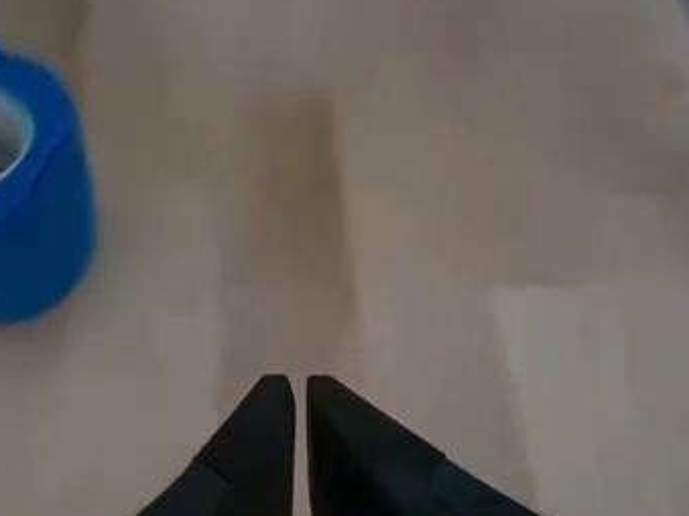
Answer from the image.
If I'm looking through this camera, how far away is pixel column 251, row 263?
I'd estimate 19.7 cm.
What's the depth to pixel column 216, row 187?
20.6 cm or so.
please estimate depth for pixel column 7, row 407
It's about 15.8 cm away.
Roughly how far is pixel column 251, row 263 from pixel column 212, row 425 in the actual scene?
That's roughly 5.1 cm.
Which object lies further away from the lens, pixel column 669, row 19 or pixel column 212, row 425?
Pixel column 669, row 19, I'd say.
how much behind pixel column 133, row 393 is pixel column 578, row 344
Estimated 4.4 cm.
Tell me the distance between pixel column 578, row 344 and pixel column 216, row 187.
Around 12.1 cm, point to point.
